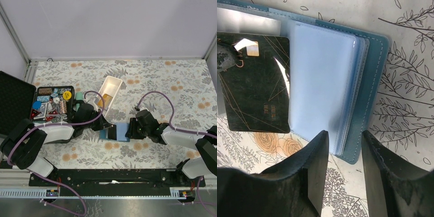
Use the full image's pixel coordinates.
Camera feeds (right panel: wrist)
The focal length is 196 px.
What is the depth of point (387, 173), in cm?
6.9
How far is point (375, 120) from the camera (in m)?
0.147
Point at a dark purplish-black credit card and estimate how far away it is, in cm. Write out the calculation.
Location: (256, 83)
Edge pixels: (250, 34), (251, 131)
Size in pixels = sqrt((251 - 250)^2 + (131 - 34)^2) = 97 px
Actual size ≈ 8.3 cm
Depth = focal length * actual size / size in pixels = 196 * 8.3 / 97 = 16.8 cm
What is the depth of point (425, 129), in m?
0.131
